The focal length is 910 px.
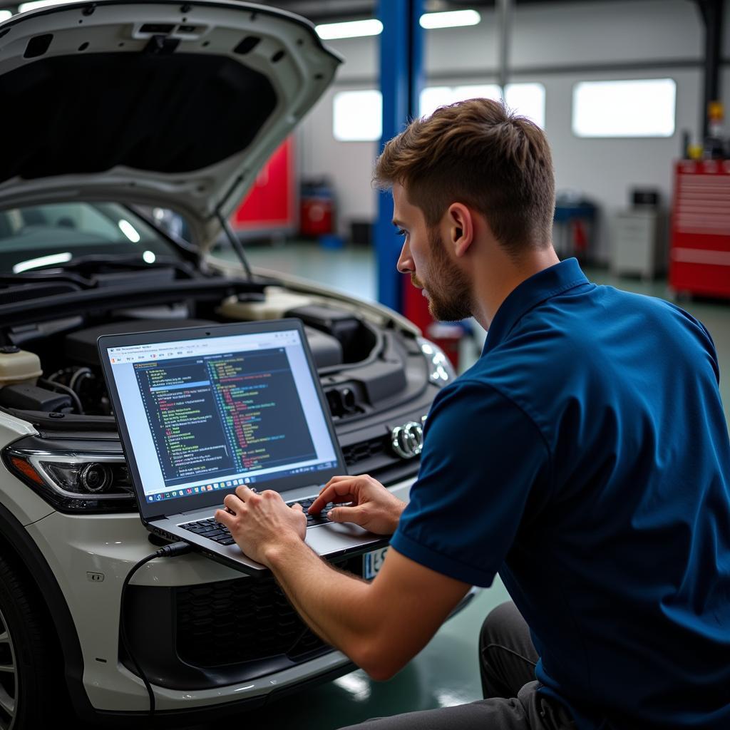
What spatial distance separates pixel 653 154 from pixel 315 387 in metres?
9.96

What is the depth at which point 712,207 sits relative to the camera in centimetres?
823

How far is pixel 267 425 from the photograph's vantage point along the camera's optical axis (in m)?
2.03

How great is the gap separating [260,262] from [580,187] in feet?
13.9

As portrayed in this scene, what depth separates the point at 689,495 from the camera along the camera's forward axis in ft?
4.11

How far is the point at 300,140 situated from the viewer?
575 inches

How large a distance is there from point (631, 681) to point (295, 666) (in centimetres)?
93

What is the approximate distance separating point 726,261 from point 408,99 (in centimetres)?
412

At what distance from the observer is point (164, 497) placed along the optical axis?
71.9 inches

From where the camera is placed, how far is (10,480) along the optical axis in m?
1.85

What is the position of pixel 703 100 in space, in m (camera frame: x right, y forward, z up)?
(3.81, 10.29, 2.98)

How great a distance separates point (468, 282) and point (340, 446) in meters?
0.87

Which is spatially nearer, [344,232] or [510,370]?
[510,370]

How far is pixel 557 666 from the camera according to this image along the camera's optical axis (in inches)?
52.2

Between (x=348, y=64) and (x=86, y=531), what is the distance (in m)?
13.1

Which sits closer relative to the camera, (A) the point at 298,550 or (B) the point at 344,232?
(A) the point at 298,550

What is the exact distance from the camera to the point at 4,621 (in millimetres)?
1918

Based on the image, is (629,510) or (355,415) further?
(355,415)

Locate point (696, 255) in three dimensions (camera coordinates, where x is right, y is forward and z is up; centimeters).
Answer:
(301, 832, 100)

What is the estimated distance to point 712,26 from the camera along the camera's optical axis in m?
9.80

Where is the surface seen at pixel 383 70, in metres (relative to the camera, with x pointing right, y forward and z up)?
(0.10, 5.21, 1.68)

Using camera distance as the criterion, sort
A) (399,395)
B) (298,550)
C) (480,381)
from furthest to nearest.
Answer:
(399,395), (298,550), (480,381)

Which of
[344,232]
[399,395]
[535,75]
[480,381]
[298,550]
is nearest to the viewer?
[480,381]
